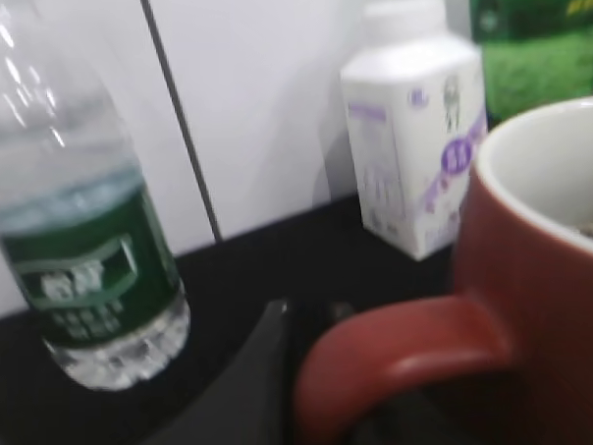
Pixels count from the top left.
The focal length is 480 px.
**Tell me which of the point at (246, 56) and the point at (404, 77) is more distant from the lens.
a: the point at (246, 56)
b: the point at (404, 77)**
a

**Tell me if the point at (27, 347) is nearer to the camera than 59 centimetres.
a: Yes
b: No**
a

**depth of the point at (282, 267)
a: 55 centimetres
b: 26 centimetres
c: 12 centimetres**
b

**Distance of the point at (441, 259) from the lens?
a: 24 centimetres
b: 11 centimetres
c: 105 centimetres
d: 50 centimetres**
a

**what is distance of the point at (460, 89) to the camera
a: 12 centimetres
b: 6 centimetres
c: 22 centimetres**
c

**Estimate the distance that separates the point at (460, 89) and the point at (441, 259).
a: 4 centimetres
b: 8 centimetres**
b

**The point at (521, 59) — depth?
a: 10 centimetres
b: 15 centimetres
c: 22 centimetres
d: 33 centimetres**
c

